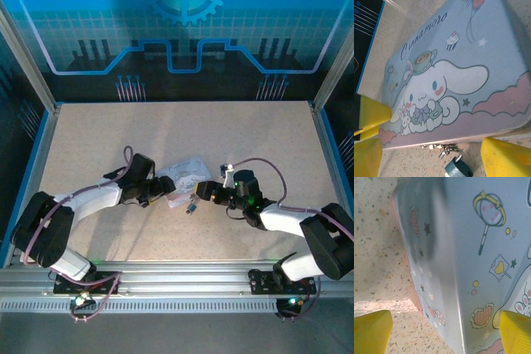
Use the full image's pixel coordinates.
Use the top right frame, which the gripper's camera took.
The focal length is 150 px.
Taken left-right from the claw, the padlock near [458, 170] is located 1.1in to the right.
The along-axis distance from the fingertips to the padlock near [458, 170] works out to 1.2in.
